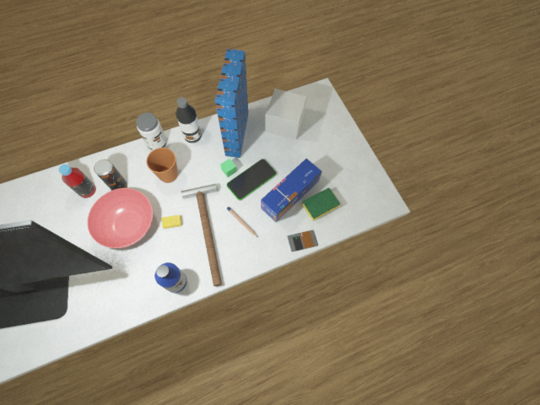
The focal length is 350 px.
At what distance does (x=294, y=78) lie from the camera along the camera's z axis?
7.472 feet

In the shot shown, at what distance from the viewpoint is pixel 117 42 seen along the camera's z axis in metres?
2.366

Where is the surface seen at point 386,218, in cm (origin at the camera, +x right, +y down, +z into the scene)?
(37.0, 4.9, 110.5)

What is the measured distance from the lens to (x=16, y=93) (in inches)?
85.89

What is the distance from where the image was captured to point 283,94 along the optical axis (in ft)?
3.817

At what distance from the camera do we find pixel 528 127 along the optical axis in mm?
2167

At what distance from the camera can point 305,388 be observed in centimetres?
157.8

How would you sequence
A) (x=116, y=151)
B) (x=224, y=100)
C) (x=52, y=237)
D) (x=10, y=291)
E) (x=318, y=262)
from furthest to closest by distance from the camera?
(x=318, y=262) > (x=116, y=151) > (x=10, y=291) > (x=224, y=100) > (x=52, y=237)

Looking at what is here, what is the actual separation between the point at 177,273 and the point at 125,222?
0.288 metres

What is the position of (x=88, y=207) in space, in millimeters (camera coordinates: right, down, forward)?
(-571, 15, 1096)

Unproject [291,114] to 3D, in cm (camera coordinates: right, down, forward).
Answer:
(7.0, -28.6, 113.2)

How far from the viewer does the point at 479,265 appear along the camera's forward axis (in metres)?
1.819

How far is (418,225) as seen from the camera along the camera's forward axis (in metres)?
1.897

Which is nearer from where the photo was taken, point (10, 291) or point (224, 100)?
point (224, 100)

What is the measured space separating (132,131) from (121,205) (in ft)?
3.794

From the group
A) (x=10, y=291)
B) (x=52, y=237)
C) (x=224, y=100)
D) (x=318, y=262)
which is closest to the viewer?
(x=52, y=237)

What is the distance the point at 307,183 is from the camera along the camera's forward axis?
1064mm

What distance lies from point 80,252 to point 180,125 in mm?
522

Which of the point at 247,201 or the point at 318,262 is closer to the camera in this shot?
the point at 247,201

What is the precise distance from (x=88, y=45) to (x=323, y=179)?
2.089 m

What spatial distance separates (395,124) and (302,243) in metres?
1.418

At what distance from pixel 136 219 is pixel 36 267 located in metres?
0.330
